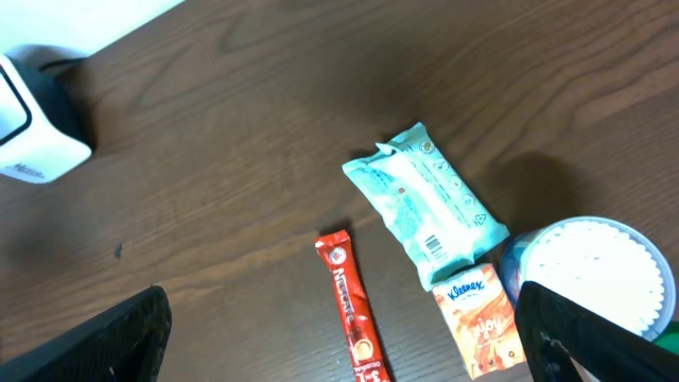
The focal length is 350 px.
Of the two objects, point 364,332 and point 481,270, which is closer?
point 481,270

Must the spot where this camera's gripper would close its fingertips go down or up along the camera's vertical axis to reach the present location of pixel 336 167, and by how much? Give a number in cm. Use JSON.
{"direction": "up", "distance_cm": 5.7}

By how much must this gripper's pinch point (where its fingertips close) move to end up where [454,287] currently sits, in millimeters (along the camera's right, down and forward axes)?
(94, 43, 179)

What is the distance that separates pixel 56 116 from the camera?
388mm

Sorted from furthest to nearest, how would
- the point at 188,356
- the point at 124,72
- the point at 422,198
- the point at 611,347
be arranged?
the point at 124,72
the point at 188,356
the point at 422,198
the point at 611,347

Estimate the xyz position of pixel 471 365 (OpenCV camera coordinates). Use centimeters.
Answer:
(10.2, 13.3, 25.9)

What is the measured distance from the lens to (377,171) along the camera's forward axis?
1.017 feet

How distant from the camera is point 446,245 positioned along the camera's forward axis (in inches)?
11.50

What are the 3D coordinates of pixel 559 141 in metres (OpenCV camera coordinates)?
(0.198, -0.042, 0.303)

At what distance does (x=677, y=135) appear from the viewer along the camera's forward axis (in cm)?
28.3

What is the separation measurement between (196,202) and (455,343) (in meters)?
0.292

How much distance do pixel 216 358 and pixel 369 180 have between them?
0.230 metres

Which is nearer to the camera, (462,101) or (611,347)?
(611,347)

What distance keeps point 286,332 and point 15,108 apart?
375mm

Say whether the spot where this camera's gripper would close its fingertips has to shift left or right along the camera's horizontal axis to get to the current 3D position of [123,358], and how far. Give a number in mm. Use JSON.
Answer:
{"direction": "left", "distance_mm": 48}

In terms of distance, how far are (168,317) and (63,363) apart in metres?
0.037

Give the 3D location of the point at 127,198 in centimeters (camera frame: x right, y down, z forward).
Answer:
(-24.3, 1.1, 39.8)

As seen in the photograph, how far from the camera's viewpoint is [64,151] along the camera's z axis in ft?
1.292

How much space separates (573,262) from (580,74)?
0.191 metres

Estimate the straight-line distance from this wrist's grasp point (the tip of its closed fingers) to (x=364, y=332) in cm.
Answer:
23.1

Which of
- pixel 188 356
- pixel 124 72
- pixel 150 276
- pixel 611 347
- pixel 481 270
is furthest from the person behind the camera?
pixel 124 72

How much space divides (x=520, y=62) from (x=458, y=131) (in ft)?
0.288

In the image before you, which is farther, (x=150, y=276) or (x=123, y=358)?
(x=150, y=276)

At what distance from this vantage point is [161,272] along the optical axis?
37.0cm

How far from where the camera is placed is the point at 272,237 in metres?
0.348

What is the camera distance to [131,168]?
40.5 centimetres

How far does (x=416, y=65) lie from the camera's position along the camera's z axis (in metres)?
0.347
